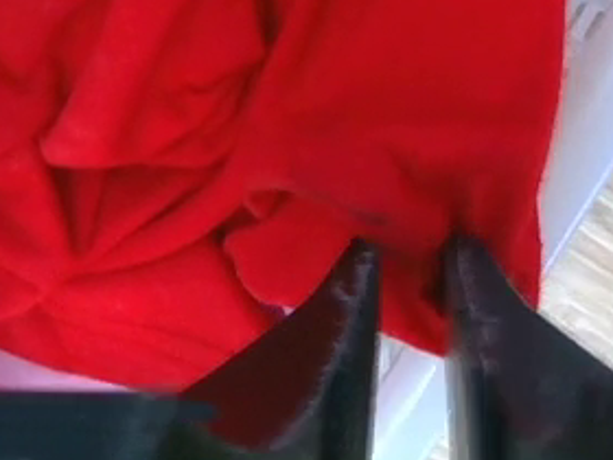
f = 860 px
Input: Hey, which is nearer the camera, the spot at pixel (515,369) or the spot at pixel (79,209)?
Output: spot at pixel (515,369)
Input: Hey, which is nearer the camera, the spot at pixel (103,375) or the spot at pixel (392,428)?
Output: spot at pixel (392,428)
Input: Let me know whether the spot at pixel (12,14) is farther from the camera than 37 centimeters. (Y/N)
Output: N.
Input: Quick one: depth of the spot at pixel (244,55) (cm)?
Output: 17.0
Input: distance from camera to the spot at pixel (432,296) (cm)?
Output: 15.3
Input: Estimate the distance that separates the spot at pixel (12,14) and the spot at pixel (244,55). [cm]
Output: 4.4
